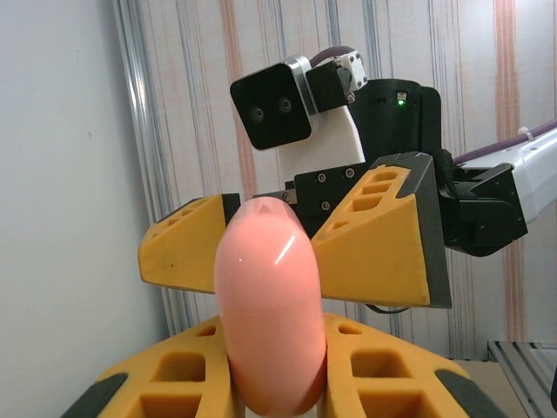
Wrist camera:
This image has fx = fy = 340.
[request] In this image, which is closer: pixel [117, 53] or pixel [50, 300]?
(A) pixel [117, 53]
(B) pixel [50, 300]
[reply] B
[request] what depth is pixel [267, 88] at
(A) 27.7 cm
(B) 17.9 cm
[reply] B
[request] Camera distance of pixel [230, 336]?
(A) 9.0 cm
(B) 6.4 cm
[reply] B
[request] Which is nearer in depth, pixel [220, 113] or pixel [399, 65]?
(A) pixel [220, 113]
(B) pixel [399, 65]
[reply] B
